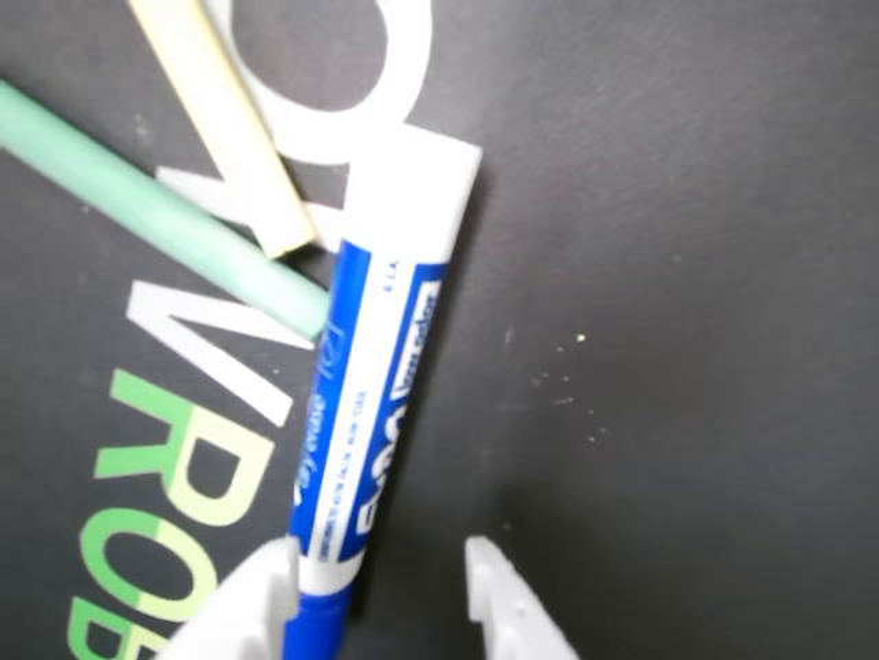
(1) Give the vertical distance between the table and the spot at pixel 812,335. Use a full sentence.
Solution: The spot at pixel 812,335 is 0cm above the table.
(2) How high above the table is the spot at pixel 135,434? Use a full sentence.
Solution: The spot at pixel 135,434 is 0cm above the table.
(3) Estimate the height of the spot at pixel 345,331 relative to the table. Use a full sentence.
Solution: The spot at pixel 345,331 is 2cm above the table.
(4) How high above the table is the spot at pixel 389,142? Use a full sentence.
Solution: Measured up from the table, the spot at pixel 389,142 is at 2cm.
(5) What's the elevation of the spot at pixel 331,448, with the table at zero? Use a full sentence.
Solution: The spot at pixel 331,448 is 2cm above the table.
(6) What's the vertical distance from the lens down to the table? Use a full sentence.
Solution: The camera is 9cm above the table.
